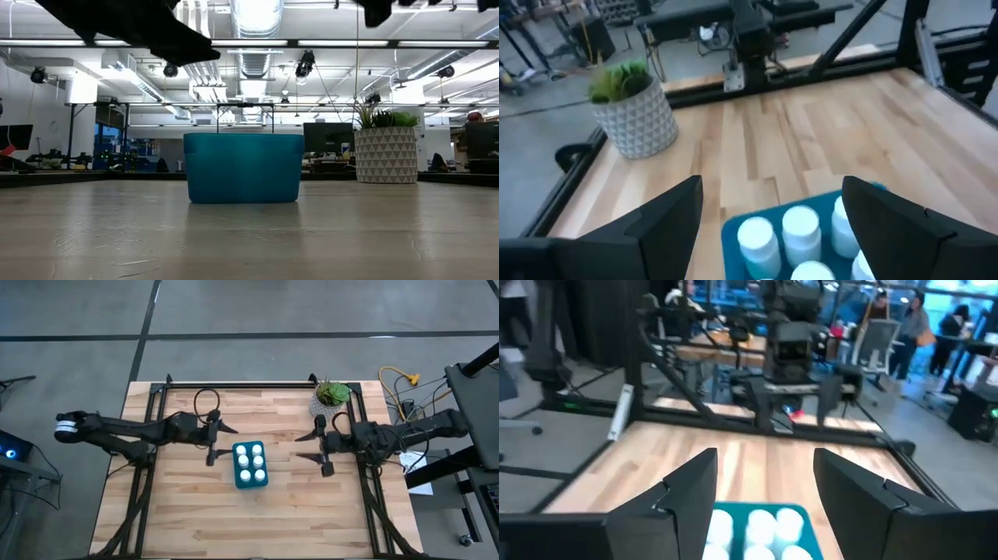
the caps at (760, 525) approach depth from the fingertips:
6.9 in
